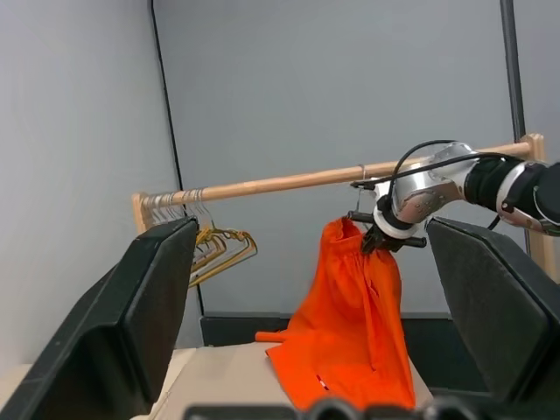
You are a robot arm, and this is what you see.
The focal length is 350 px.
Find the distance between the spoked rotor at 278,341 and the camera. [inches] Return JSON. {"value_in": null}
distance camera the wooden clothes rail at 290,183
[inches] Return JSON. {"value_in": 27.1}
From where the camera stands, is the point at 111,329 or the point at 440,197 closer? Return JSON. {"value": "point at 111,329"}
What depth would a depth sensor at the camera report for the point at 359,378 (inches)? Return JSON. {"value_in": 20.1}
